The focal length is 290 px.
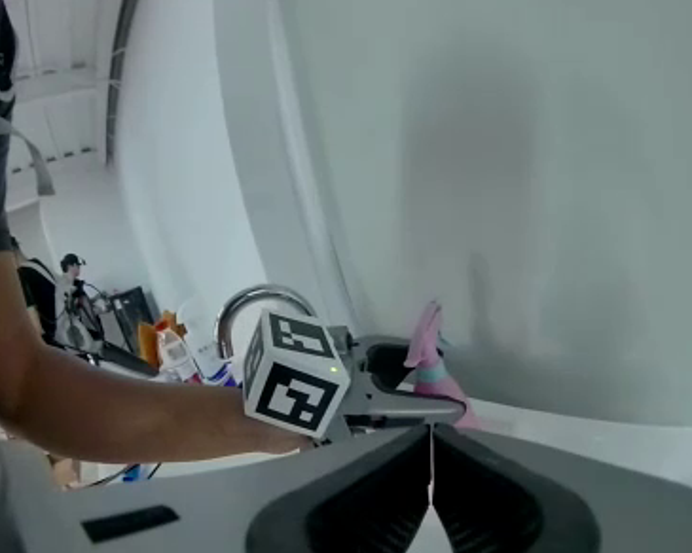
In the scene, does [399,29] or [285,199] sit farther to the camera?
[285,199]

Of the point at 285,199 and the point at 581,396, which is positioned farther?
the point at 285,199

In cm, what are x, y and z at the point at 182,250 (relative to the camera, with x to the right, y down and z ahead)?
(-59.2, -9.0, 103.9)

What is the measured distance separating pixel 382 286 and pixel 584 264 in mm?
438

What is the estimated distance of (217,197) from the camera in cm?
72.4

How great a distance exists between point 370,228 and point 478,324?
12.25 inches

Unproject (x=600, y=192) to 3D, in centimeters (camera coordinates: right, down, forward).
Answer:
(33.7, -12.3, 28.1)

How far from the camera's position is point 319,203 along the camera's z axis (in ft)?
2.37

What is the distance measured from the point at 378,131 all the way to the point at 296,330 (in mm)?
445

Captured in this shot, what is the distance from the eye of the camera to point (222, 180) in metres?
0.67

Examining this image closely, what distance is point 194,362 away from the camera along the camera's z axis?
650 millimetres

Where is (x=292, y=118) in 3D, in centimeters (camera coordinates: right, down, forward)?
(-14.5, -38.1, 67.5)

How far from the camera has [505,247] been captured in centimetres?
42.1

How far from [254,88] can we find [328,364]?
0.67 meters

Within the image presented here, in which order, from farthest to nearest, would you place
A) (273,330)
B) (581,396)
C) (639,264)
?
(581,396), (639,264), (273,330)

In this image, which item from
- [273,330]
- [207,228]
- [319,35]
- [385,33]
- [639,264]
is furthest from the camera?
[207,228]

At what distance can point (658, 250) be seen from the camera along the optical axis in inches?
9.26

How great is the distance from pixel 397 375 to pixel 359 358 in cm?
6.5

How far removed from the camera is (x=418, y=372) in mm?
293

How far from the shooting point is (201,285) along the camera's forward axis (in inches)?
39.43

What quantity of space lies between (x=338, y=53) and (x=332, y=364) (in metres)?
0.62

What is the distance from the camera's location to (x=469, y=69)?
36.1 centimetres

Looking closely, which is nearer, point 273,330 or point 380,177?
point 273,330
